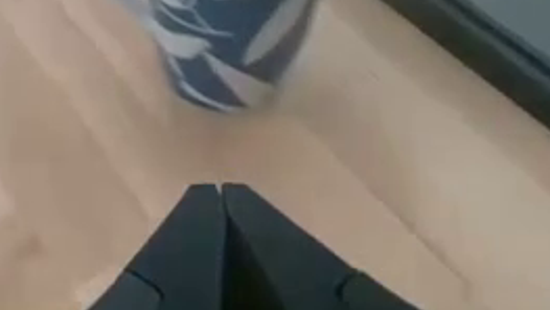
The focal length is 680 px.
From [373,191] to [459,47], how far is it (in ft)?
0.365

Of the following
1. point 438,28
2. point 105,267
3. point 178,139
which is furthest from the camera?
point 438,28

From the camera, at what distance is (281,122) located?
350 millimetres

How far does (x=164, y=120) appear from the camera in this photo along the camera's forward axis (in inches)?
13.41

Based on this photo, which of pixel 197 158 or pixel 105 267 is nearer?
pixel 105 267

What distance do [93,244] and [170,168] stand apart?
5.3cm

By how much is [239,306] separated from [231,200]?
0.054 ft

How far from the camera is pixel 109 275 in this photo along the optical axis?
286mm

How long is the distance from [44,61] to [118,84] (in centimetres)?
4.4

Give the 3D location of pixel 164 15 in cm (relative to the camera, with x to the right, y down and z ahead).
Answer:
(-5.0, -6.2, 29.7)

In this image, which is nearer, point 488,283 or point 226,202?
point 226,202

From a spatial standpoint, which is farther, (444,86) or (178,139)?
(444,86)

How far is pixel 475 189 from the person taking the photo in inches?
13.48

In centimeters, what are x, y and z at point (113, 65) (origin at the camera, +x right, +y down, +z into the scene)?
(-8.8, -4.8, 35.9)

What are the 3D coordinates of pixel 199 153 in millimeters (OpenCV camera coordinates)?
(-38, -1, 332)

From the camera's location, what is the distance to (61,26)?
0.372 metres

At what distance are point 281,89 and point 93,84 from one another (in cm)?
10.0

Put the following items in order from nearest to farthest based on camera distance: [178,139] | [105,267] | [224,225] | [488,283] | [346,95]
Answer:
1. [224,225]
2. [105,267]
3. [488,283]
4. [178,139]
5. [346,95]

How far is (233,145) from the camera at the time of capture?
338mm

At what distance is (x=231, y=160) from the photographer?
332 mm

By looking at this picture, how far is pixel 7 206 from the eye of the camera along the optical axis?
0.978ft

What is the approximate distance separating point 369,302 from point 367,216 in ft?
0.834

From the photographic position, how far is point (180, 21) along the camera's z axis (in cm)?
29.1
